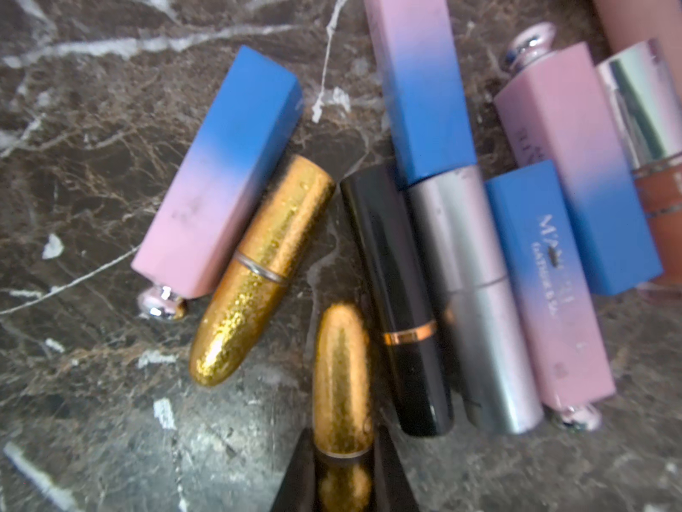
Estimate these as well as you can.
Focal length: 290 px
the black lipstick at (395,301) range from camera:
0.087 m
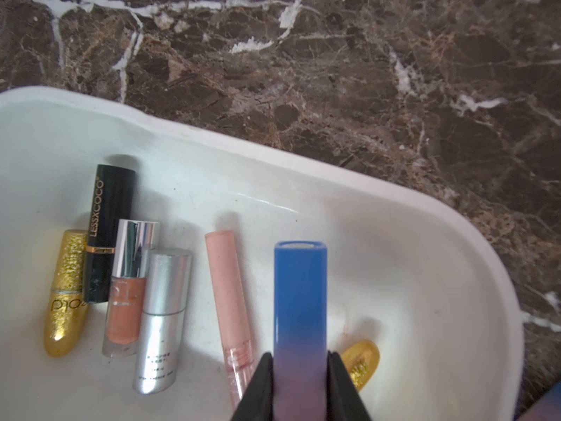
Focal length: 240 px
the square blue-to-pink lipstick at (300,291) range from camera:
0.083 m
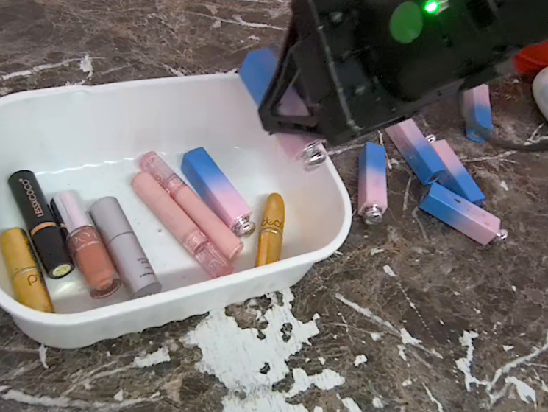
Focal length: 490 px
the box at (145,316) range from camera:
0.289 m
